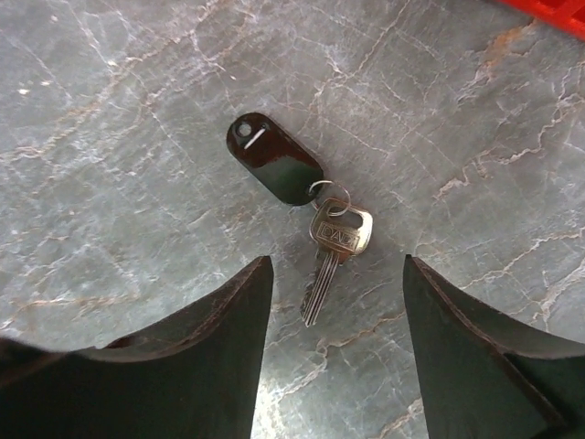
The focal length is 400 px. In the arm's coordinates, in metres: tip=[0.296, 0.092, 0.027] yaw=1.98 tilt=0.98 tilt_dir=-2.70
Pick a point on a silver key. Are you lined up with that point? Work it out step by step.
Silver key: at (343, 240)
Where the gripper would land if it went straight down: (339, 265)
Gap right in the picture ≈ 0.001 m
Gap up in the picture ≈ 0.010 m
Picture right, in the arm's axes = (cos(yaw), sin(yaw)) = (cos(1.98), sin(1.98)) = (-0.398, 0.917)
Picture up, in the arm's axes = (-sin(yaw), cos(yaw)) = (-0.917, -0.398)
Move = gap right * picture right + gap up * picture up = 0.001 * (-0.398, 0.917) + 0.010 * (-0.917, -0.398) = (-0.010, -0.003) m
Target = tip + move = (0.296, 0.092) + (-0.010, -0.003) = (0.286, 0.089) m
Distance to move = sqrt((-0.010)^2 + (-0.003)^2) = 0.010 m
Lined up (within 0.02 m)? 0.010 < 0.02, so yes
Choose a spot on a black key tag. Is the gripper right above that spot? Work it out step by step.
Black key tag: at (271, 155)
Where the gripper would land if it went straight down: (339, 265)
Gap right in the picture ≈ -0.028 m
Gap up in the picture ≈ 0.046 m
Picture right, in the arm's axes = (cos(yaw), sin(yaw)) = (cos(1.98), sin(1.98)) = (-0.398, 0.917)
Picture up, in the arm's axes = (-sin(yaw), cos(yaw)) = (-0.917, -0.398)
Move = gap right * picture right + gap up * picture up = -0.028 * (-0.398, 0.917) + 0.046 * (-0.917, -0.398) = (-0.031, -0.044) m
Target = tip + move = (0.296, 0.092) + (-0.031, -0.044) = (0.265, 0.048) m
Distance to move = sqrt((-0.031)^2 + (-0.044)^2) = 0.054 m
Lined up (within 0.02 m)? 0.054 >= 0.02, so no
